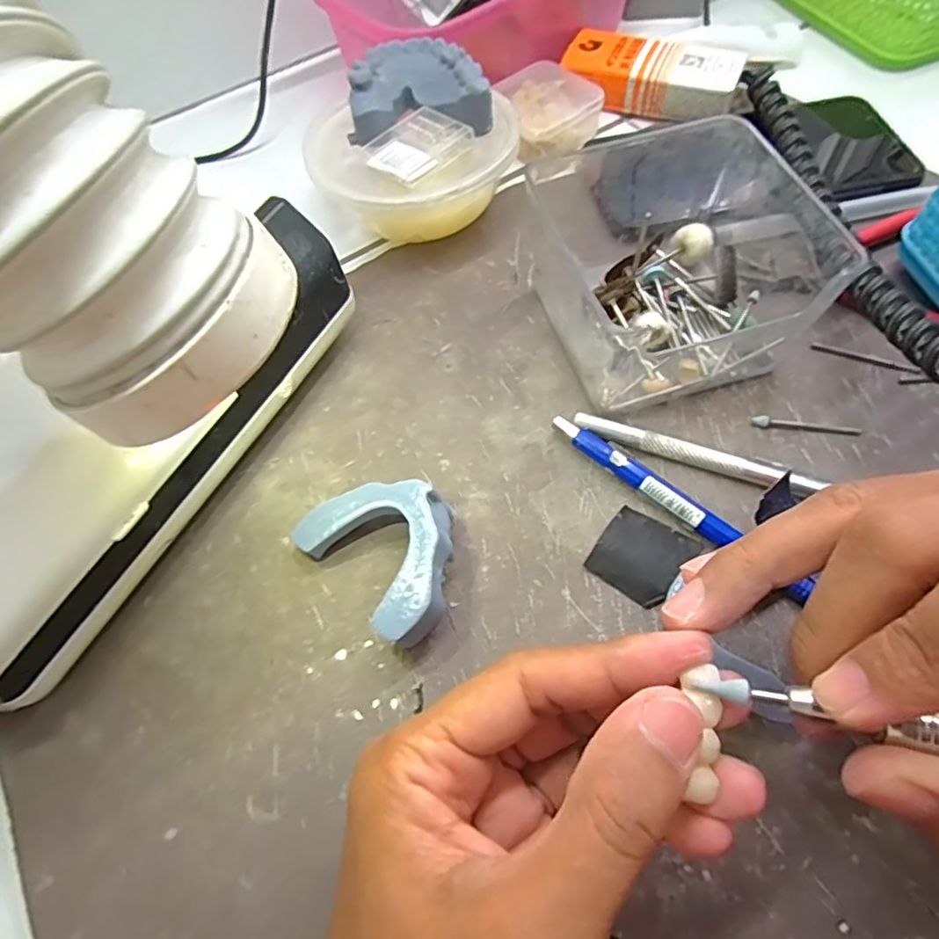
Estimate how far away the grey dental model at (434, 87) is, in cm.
28.7
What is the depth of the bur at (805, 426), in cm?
24.2
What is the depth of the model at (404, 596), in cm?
21.6
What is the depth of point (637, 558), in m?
0.218
